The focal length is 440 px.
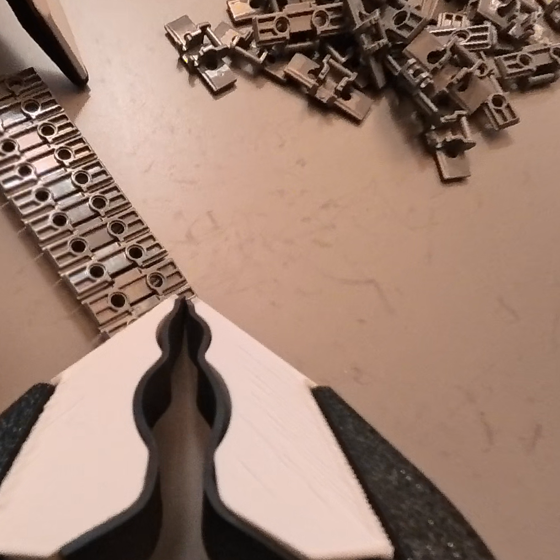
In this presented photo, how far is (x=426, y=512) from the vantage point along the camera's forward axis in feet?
0.23

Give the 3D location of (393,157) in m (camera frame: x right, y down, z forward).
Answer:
(0.042, -0.047, 0.205)

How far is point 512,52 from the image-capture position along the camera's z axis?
238mm

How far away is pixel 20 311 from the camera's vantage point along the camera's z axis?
14.3 cm

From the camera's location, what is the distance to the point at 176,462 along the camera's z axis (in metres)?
0.14

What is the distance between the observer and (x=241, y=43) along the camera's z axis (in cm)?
20.3

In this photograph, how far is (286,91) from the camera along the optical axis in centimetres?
20.5

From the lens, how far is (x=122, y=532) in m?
0.06

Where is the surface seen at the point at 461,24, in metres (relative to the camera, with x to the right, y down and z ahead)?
(0.070, -0.102, 0.223)

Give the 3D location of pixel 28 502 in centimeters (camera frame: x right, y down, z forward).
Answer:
(-4.0, 3.5, 5.9)

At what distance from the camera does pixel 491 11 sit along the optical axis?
0.766 ft

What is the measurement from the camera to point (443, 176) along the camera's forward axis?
204mm
